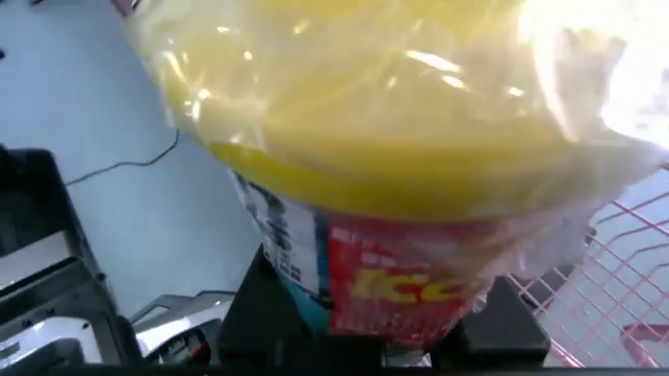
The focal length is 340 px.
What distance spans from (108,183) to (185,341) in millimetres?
885

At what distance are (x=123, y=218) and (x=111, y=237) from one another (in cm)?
7.9

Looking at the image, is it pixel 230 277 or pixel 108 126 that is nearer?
pixel 230 277

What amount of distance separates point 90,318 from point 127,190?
1040mm

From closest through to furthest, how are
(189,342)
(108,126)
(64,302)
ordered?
(64,302) < (189,342) < (108,126)

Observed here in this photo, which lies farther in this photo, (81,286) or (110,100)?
(110,100)

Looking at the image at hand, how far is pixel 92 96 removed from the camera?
1.624 meters

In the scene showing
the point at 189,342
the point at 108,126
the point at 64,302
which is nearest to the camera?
the point at 64,302

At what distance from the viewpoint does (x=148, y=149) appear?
1.419 meters

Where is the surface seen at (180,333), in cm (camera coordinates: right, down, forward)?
(-35.5, 34.9, 80.3)

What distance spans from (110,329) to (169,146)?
108.5 cm

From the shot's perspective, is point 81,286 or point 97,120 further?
point 97,120

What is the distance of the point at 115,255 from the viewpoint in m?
1.211

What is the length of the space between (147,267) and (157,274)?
50 mm

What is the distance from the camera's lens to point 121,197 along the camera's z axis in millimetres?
1339

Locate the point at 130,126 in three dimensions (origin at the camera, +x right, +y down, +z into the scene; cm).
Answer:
(-88.2, -26.1, 149.8)

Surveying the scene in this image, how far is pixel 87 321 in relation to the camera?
0.444 m

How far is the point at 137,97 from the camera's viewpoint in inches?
62.14

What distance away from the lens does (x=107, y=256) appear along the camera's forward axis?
1.212 m

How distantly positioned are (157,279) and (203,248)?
0.590ft

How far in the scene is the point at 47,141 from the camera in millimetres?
1510

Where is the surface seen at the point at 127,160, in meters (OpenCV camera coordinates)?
(-0.843, -0.107, 1.410)

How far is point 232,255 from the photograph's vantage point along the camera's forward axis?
1.118 m
